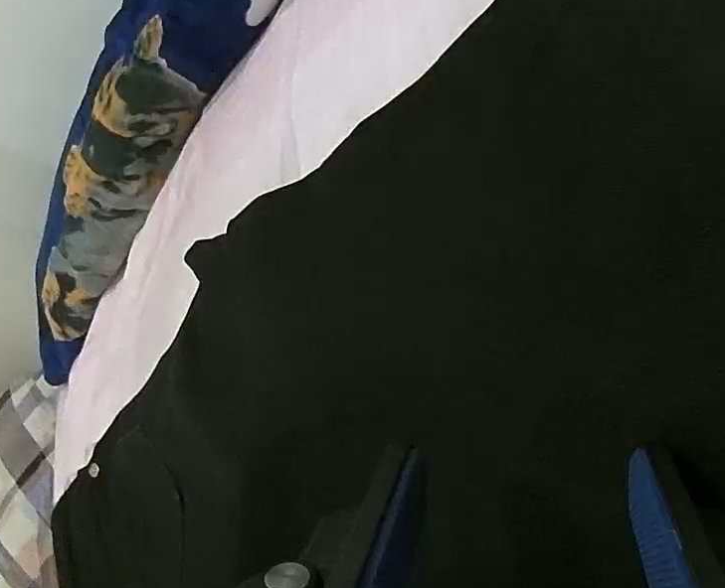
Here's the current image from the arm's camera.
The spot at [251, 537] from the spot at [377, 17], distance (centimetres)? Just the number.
25.7
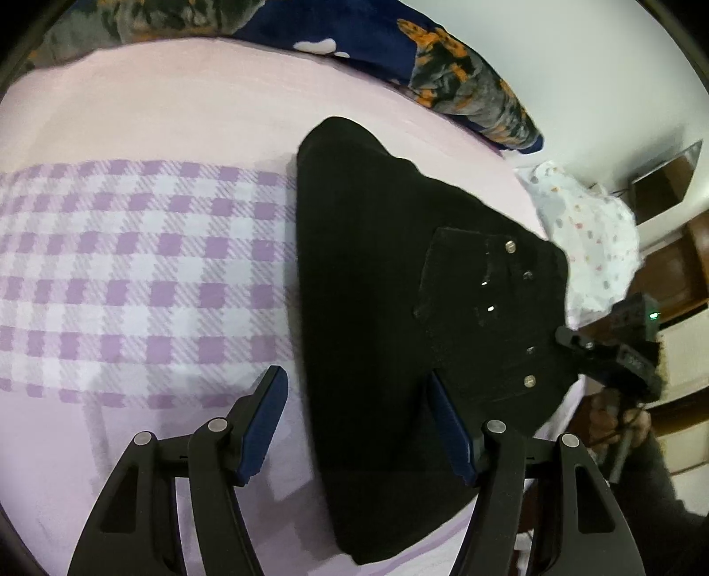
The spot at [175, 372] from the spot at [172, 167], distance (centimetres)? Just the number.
12.1
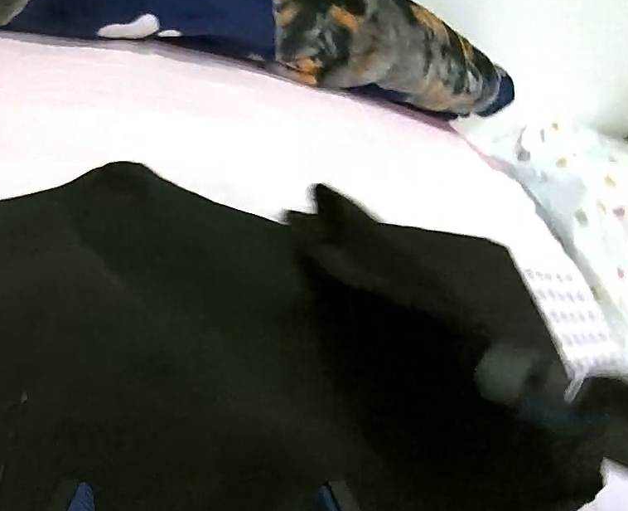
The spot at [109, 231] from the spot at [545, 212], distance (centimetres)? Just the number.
84.4
